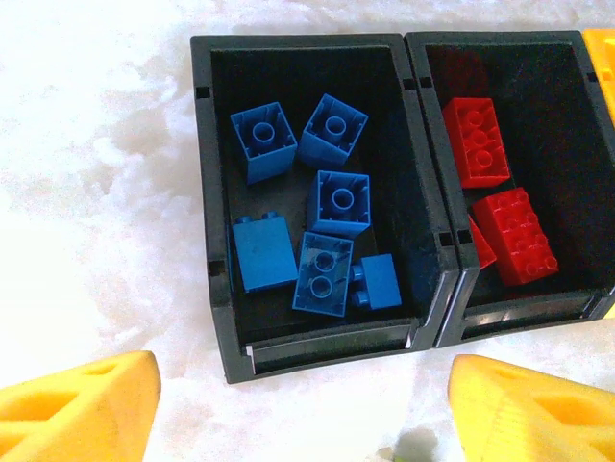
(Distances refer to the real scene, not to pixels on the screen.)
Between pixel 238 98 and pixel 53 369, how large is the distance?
0.196m

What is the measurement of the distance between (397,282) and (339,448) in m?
0.108

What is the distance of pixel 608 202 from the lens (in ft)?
0.731

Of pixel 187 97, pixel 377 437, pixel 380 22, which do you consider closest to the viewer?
pixel 377 437

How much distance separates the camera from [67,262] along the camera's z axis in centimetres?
23.5

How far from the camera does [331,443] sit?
23.1 cm

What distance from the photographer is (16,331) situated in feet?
0.727

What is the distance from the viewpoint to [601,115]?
0.224 meters

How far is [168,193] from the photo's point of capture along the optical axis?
0.836ft

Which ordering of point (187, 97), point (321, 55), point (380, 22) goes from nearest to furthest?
point (321, 55)
point (187, 97)
point (380, 22)

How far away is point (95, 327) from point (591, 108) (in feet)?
1.079

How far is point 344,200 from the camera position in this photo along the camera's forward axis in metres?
0.231

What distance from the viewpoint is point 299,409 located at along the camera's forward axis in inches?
9.17

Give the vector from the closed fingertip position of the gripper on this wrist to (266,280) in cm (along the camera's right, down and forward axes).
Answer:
(-2.0, -0.8, 12.2)

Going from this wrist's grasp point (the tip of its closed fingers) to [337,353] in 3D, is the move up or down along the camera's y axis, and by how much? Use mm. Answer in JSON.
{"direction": "down", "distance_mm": 33}

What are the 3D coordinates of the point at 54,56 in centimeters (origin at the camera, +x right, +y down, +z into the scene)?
(-17.7, -12.7, 26.8)

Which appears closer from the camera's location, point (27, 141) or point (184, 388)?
point (184, 388)

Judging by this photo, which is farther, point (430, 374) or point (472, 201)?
point (472, 201)

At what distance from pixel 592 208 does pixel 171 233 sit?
26.8 cm

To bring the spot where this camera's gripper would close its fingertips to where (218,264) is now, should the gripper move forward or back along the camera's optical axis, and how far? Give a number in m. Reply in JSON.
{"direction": "forward", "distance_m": 0.076}

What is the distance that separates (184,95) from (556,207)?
0.274 meters

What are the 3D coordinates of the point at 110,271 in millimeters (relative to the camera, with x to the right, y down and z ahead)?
(-120, 24, 237)

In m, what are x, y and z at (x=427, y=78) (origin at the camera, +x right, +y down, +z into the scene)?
(0.071, -0.087, 0.212)

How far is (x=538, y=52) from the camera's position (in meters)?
0.238

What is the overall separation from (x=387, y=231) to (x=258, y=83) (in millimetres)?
121

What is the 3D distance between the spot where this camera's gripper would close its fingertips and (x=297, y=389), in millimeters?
155

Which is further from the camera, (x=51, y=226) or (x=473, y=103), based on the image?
(x=473, y=103)
